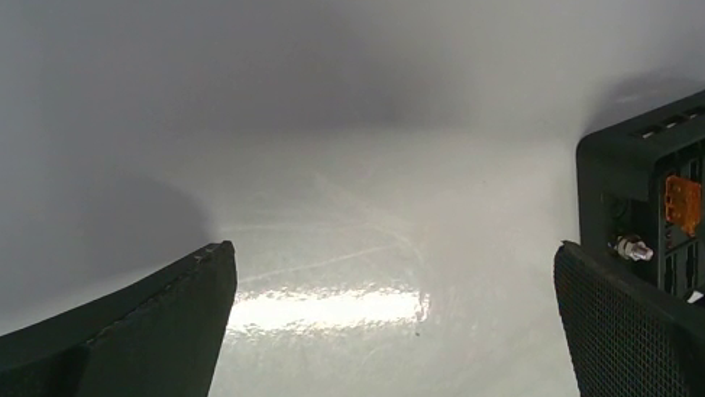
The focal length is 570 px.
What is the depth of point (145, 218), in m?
0.15
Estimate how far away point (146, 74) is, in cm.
13.7
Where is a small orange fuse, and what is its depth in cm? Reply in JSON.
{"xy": [681, 191], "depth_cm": 19.9}
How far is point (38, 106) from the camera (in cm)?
12.8
